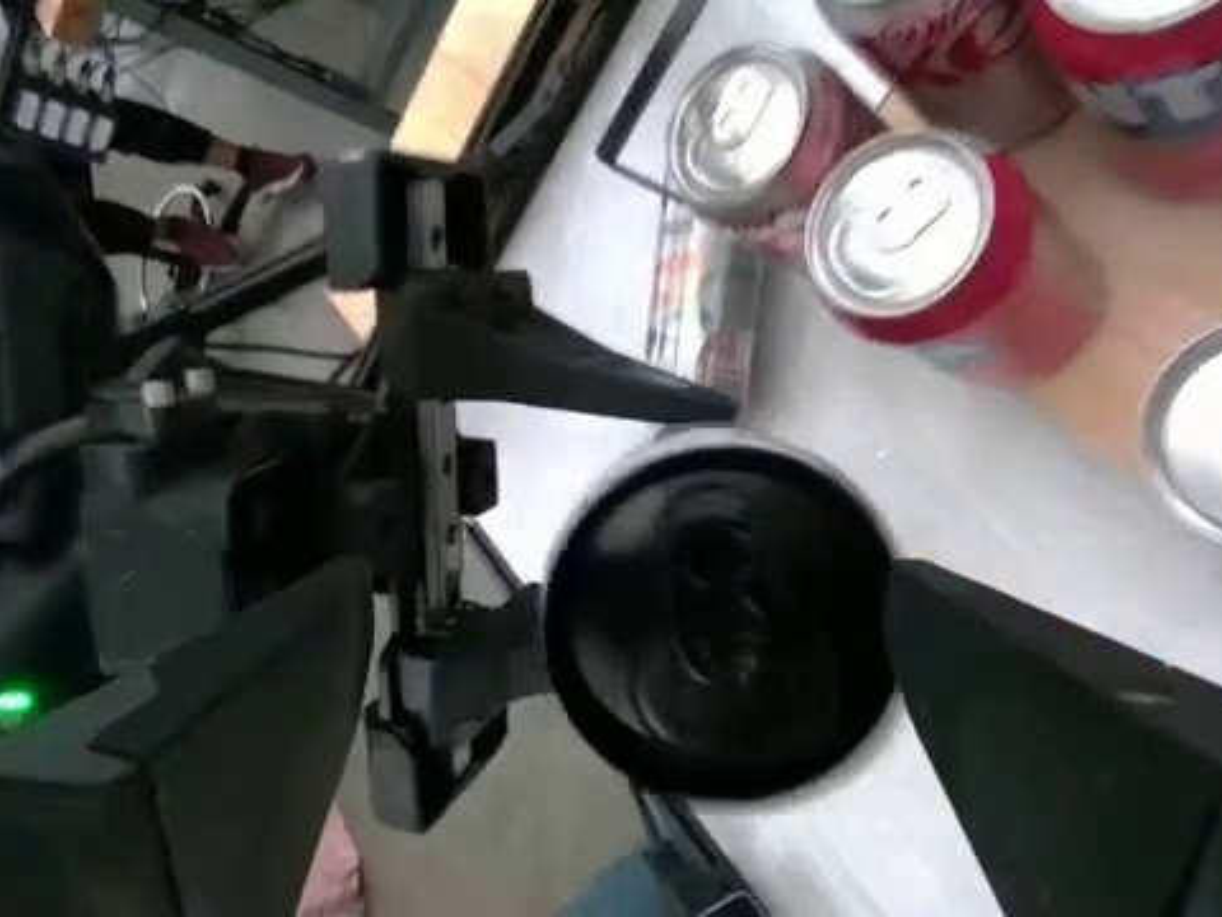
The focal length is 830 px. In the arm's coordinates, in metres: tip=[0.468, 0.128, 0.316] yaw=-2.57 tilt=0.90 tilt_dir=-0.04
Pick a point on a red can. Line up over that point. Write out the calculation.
Red can: at (955, 276)
Where the gripper would land: (746, 593)
Gap right in the picture ≈ -0.009 m (measured parallel to the ground, though from here the point appears right of the landing spot)
Gap up in the picture ≈ 0.080 m
Picture right, in the arm's axes = (cos(yaw), sin(yaw)) = (cos(-2.57), sin(-2.57)) = (-0.841, -0.541)
Picture up, in the arm's axes = (-sin(yaw), cos(yaw)) = (0.541, -0.841)
Move = gap right * picture right + gap up * picture up = -0.009 * (-0.841, -0.541) + 0.080 * (0.541, -0.841) = (0.051, -0.062) m
New position = tip + move = (0.468, 0.128) + (0.051, -0.062) = (0.519, 0.066) m
Distance to move = sqrt(0.051^2 + (-0.062)^2) = 0.080 m
Lined up before moving (within 0.02 m)? 0.080 >= 0.02, so no
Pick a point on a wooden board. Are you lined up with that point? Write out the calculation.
Wooden board: at (1210, 263)
Where the gripper would land: (746, 593)
Gap right in the picture ≈ 0.031 m
Gap up in the picture ≈ 0.104 m
Picture right, in the arm's axes = (cos(yaw), sin(yaw)) = (cos(-2.57), sin(-2.57)) = (-0.841, -0.541)
Picture up, in the arm's axes = (-sin(yaw), cos(yaw)) = (0.541, -0.841)
Move = gap right * picture right + gap up * picture up = 0.031 * (-0.841, -0.541) + 0.104 * (0.541, -0.841) = (0.030, -0.104) m
New position = tip + move = (0.468, 0.128) + (0.030, -0.104) = (0.498, 0.024) m
Distance to move = sqrt(0.030^2 + (-0.104)^2) = 0.108 m
Lined up (within 0.02 m)? 0.108 >= 0.02, so no
